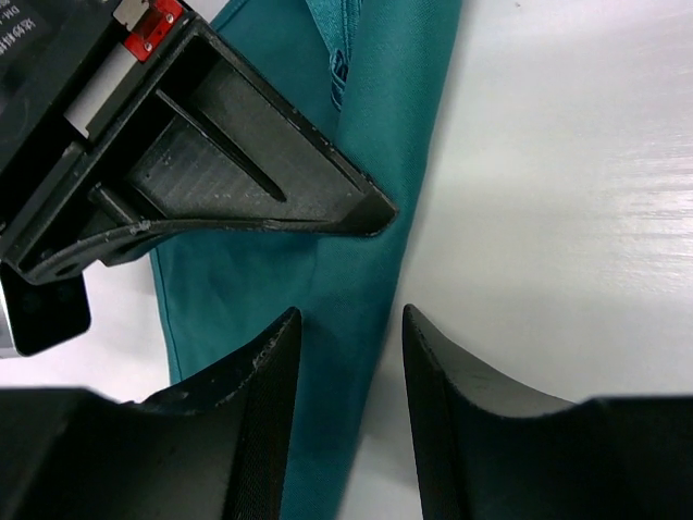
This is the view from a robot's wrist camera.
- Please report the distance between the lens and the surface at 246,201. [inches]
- 5.5in
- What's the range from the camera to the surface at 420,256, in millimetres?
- 154mm
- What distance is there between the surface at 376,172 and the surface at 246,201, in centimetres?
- 4.5cm
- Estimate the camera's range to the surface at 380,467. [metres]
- 0.157m
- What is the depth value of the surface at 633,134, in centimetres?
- 11.7cm
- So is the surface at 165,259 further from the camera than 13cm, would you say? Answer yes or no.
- yes
